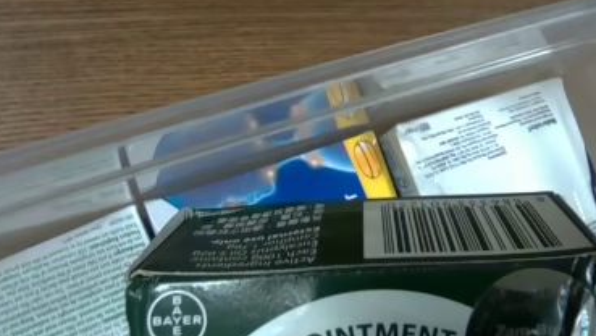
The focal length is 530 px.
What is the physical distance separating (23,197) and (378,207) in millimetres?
156

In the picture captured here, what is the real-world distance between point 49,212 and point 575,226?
0.588 ft

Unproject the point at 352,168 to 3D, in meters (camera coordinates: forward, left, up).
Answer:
(0.181, -0.019, 0.000)

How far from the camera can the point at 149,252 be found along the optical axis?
0.250 feet

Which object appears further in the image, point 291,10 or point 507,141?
point 291,10

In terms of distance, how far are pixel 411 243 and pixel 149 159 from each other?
153 millimetres

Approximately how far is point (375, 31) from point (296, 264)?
0.184 metres

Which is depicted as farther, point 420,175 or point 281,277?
point 420,175

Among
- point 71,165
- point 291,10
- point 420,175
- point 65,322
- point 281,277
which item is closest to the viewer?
point 281,277

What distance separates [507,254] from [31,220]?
177mm

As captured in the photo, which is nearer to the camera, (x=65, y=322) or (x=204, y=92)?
(x=65, y=322)

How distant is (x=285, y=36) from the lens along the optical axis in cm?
22.5

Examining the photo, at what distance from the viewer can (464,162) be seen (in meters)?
0.182

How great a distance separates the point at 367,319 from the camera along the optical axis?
0.067 m

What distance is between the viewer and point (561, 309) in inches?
2.50

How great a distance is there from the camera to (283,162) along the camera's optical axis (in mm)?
179

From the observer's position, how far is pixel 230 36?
0.725 ft

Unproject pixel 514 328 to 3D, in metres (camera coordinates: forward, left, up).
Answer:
(0.064, -0.028, -0.021)

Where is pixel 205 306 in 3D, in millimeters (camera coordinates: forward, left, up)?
(68, 11, -17)

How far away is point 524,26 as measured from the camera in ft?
0.802

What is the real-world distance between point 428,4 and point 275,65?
8.0 cm

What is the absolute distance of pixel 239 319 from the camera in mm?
68

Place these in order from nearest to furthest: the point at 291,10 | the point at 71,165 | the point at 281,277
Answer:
the point at 281,277, the point at 71,165, the point at 291,10
